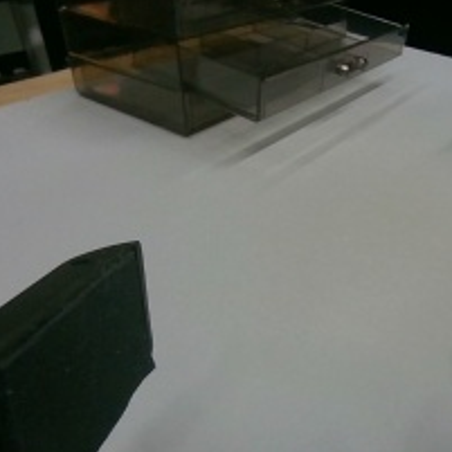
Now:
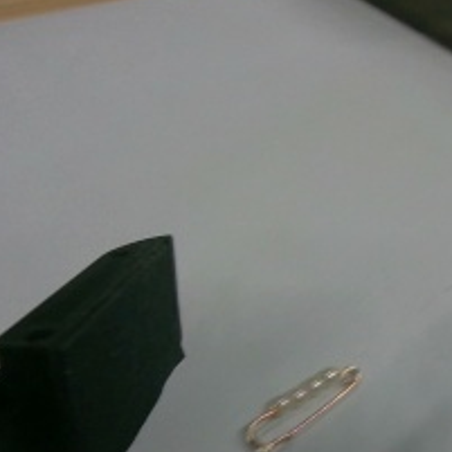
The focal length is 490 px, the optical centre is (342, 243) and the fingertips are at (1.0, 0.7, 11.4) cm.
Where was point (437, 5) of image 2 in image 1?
[168, 105]
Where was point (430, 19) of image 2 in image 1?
[167, 115]
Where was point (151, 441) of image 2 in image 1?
out of view
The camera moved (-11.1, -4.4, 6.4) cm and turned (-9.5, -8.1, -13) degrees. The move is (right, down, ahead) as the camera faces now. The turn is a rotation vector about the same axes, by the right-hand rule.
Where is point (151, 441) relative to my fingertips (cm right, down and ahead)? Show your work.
In image 1: out of view, so can't triangulate
Depth ≈ 13.3 cm
Right of the camera = (x − centre x) × depth ÷ focal length = (151 − 342) × 13.3 ÷ 490 = -5.2 cm
Down from the camera = (y − centre y) × depth ÷ focal length = (441 − 243) × 13.3 ÷ 490 = 5.4 cm
Offset = (right, down, depth) − fingertips = (-5.2, 5.4, 13.3) − (1.0, 0.7, 11.4) = (-6.2, 4.7, 1.9) cm
Would the fingertips close on that exact spot? no
